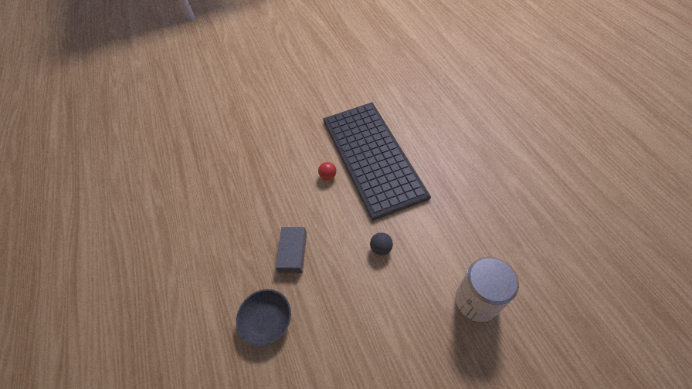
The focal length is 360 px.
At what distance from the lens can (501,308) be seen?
1.784ft

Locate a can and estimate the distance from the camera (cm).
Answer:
[486,289], 53.1 cm

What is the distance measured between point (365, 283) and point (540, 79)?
0.69 metres

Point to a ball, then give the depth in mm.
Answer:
(327, 170), 762 mm

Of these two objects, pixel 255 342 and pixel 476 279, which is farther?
pixel 255 342

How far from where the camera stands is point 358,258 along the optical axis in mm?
690

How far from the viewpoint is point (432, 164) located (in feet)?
2.60

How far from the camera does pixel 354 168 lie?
784 millimetres

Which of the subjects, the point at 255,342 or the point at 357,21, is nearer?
the point at 255,342

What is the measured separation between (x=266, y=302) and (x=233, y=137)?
42.6 centimetres

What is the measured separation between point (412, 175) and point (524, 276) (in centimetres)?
28.2

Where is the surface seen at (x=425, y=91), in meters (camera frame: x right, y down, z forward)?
(0.200, -0.261, 0.919)

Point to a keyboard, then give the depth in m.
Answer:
(375, 161), 0.789 m

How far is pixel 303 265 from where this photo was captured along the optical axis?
2.246ft

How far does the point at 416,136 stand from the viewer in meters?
0.84

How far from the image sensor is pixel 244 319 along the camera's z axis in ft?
2.07

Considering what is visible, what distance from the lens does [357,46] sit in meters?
1.04

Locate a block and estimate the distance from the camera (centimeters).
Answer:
(291, 250), 67.9 centimeters

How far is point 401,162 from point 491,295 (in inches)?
13.71

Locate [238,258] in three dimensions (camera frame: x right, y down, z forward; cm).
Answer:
(-21.0, 12.4, 70.9)

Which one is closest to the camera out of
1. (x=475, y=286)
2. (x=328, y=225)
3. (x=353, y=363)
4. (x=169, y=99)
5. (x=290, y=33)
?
(x=475, y=286)
